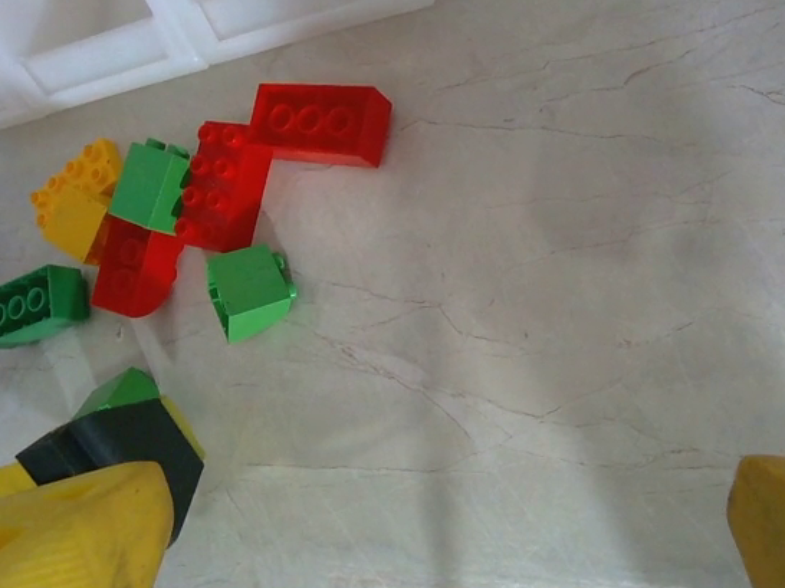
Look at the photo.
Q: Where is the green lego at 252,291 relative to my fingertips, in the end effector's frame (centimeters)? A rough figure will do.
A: 9 cm left, 4 cm down, 16 cm forward
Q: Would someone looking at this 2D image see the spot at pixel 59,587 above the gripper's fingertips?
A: no
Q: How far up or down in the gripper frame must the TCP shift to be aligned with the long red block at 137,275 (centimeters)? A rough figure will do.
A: 5 cm down
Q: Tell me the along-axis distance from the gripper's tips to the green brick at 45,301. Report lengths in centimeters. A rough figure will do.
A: 20 cm
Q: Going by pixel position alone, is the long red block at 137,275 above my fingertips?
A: yes
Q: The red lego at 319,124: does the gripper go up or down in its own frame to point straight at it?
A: up
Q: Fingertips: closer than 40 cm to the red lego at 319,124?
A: yes
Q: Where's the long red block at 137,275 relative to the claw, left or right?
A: left
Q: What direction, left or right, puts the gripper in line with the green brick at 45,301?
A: left
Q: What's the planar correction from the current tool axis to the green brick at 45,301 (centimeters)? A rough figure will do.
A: 22 cm left, 7 cm down
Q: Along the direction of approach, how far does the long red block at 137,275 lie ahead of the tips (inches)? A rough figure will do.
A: 7 in
